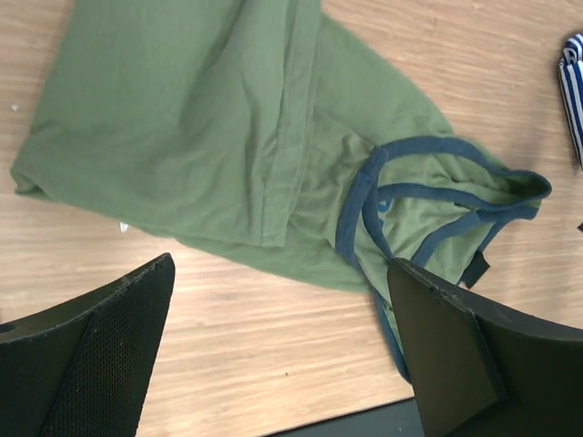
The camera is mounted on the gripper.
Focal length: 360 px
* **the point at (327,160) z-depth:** 12.7 inches
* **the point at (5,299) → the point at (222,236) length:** 6.2 inches
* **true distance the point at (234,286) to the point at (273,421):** 6.1 inches
